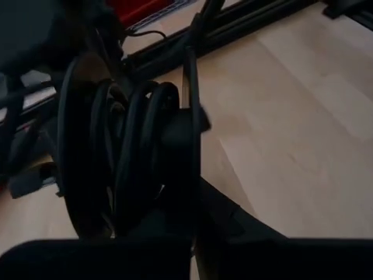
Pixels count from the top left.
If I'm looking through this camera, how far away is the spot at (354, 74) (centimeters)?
Depth: 32.8 cm.
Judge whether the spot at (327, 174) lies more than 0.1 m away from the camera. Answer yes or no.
Yes
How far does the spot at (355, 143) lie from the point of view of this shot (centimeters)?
Close to 27.8 cm.
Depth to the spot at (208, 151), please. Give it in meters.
0.326 m or so.
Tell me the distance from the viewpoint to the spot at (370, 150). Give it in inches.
It's 10.6 in away.
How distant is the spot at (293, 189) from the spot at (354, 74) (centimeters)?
It comes to 17.5 cm.
